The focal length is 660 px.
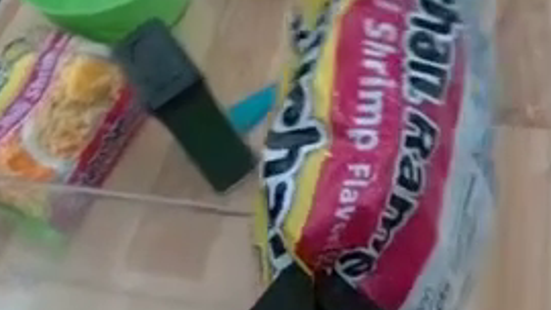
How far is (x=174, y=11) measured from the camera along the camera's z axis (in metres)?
0.45

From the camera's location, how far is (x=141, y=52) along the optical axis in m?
0.33

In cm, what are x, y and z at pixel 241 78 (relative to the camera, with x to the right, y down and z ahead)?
(-2.2, -4.8, 42.0)

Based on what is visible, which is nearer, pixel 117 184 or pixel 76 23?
pixel 117 184

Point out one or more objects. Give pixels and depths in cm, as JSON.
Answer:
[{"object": "packet", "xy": [382, 84], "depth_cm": 11.8}]

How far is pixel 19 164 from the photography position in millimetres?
360

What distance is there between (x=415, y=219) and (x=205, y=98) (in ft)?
0.69

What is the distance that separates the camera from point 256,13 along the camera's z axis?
0.46 m

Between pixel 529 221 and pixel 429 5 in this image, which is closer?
pixel 429 5

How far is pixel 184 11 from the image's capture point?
460mm

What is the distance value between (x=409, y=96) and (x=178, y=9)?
13.86 inches

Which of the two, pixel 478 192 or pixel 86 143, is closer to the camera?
pixel 478 192

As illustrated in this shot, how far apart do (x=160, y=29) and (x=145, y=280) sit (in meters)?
0.13

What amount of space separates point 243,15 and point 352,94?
0.35 m

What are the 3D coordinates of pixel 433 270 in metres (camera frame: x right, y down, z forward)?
(0.028, 0.021, 0.119)

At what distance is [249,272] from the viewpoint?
336mm

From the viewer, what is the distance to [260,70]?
42.2 cm

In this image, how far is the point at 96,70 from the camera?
388 millimetres
